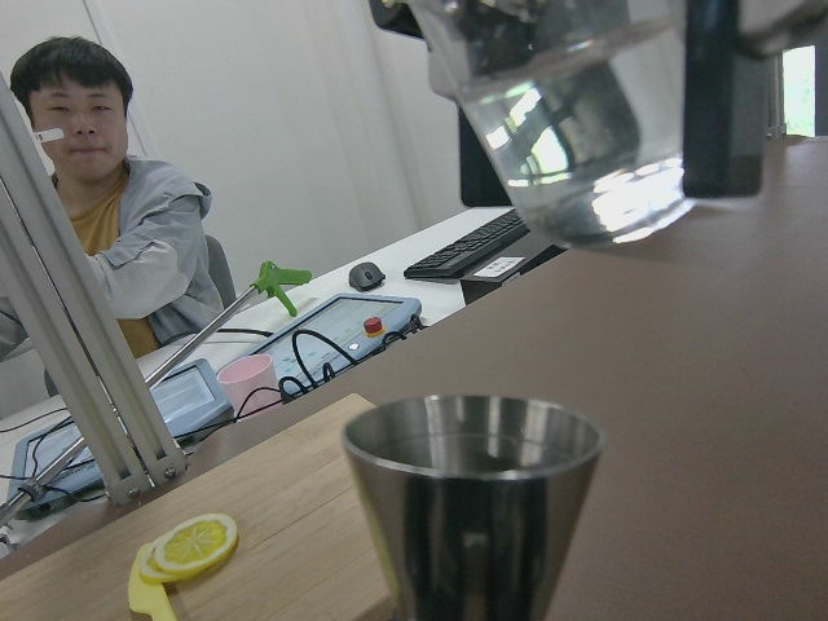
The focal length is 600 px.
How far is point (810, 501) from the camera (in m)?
0.361
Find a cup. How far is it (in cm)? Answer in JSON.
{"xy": [472, 484], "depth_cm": 11.7}
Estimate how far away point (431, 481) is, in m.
0.117
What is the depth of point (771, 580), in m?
0.320
